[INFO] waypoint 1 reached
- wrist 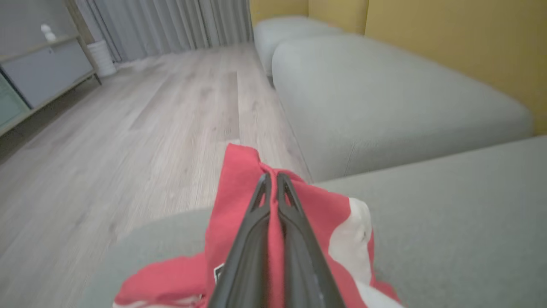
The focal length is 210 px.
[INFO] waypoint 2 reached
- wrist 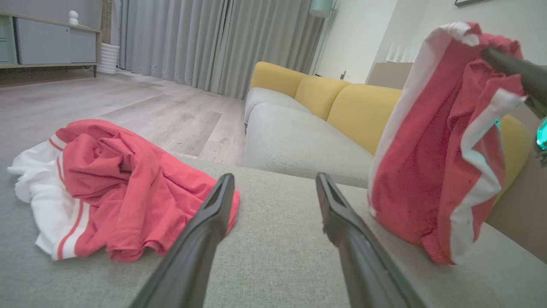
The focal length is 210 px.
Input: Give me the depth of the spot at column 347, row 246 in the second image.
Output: approximately 7.2 cm
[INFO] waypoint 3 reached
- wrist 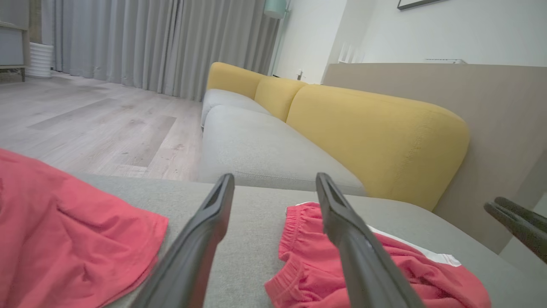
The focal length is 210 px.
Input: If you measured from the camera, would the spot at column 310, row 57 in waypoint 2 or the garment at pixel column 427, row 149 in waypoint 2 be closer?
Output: the garment at pixel column 427, row 149 in waypoint 2
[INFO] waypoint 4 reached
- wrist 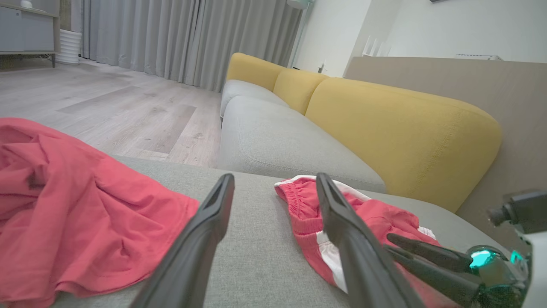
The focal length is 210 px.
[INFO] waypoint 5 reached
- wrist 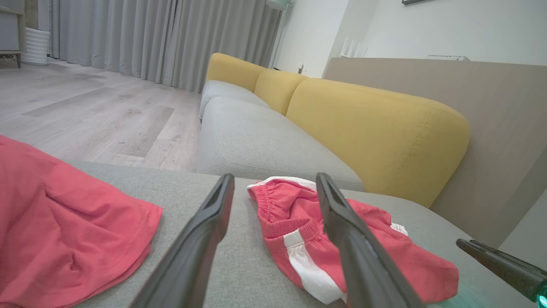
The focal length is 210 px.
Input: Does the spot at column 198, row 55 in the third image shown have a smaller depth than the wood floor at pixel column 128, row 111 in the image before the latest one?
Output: no
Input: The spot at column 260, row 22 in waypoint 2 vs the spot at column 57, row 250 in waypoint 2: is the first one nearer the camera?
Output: no
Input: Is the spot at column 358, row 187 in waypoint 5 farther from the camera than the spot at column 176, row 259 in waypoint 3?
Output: yes
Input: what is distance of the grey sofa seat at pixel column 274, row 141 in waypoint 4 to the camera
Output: approximately 70.2 cm
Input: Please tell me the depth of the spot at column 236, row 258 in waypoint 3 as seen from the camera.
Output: approximately 24.0 cm
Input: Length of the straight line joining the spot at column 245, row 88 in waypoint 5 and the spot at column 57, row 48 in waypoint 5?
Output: approximately 252.3 cm
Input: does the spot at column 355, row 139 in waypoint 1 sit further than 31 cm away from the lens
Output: yes
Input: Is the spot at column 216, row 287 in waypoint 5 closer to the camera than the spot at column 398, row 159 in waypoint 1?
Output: yes
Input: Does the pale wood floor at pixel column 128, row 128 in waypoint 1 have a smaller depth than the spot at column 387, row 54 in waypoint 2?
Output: yes
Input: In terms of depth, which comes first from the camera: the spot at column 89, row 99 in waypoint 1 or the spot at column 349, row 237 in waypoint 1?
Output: the spot at column 349, row 237 in waypoint 1
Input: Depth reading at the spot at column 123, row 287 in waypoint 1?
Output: approximately 18.5 cm
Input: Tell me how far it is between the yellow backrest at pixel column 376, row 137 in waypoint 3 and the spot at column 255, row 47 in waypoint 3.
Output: approximately 314.3 cm
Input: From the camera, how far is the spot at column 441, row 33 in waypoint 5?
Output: approximately 122.1 cm
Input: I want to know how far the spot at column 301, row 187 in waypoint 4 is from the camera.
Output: approximately 31.1 cm
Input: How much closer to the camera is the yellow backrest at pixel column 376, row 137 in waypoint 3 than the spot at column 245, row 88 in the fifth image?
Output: 182.9 cm
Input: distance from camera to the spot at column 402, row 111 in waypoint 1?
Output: approximately 51.5 cm
